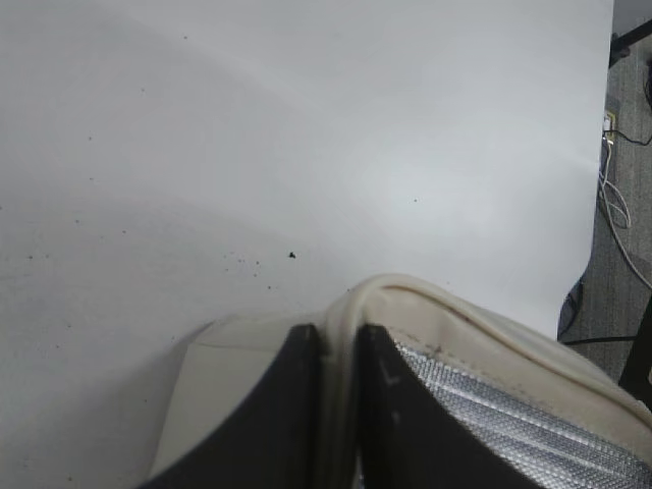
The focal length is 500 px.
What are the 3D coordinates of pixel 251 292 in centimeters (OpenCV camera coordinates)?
(-3.8, 3.3, 25.5)

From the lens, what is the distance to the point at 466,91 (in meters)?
0.36

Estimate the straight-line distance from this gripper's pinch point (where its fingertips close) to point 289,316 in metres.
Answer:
0.14

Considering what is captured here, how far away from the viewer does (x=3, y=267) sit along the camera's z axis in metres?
0.21

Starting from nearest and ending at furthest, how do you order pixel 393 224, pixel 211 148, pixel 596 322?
pixel 211 148 → pixel 393 224 → pixel 596 322

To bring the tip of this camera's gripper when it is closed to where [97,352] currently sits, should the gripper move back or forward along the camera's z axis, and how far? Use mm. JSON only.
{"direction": "forward", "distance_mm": 98}

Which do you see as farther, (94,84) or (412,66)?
(412,66)

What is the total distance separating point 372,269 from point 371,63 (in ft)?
0.43

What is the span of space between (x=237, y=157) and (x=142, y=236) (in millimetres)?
65

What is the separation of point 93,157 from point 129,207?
28 millimetres

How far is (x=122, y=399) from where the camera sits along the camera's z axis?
0.720 feet

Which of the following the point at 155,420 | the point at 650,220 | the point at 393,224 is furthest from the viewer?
the point at 650,220

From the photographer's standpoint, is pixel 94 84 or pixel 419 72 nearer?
pixel 94 84

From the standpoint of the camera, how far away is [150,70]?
0.832ft

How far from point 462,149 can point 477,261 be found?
0.08 metres

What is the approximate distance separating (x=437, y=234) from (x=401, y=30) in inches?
5.52

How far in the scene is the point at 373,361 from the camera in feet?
0.32

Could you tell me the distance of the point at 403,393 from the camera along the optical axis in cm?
8.6

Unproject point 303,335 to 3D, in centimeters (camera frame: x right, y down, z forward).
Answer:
(-0.5, 2.4, 11.0)

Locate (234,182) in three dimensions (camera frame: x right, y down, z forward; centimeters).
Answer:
(-4.8, -2.4, 26.2)

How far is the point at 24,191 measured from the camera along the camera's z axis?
0.22m

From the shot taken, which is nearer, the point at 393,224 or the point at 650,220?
the point at 393,224

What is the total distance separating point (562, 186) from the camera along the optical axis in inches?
15.34

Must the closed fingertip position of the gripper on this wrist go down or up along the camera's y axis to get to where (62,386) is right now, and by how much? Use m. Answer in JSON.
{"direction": "down", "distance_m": 0.030}

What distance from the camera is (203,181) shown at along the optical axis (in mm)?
254

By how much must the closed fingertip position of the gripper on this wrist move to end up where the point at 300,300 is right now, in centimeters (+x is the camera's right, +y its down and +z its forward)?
(-1.7, 0.3, 14.7)

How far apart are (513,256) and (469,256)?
0.04 metres
